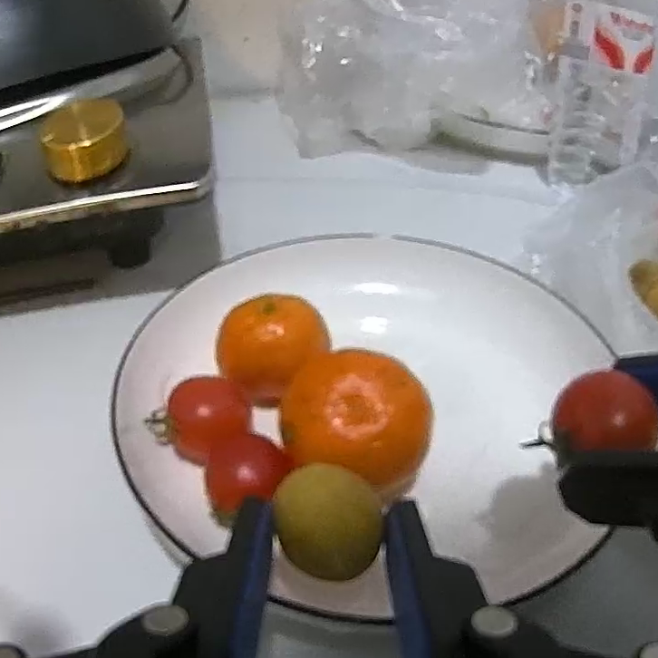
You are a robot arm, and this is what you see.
Scanning this image right to left, as in Arabic, would you reach the white plate seen at 492,343 before or after the centre?
[A] before
[B] after
A

Scanning this image left to right, as in English, would you reach the white plate seen at 492,343 before or after the centre?
[A] after
[B] before
A

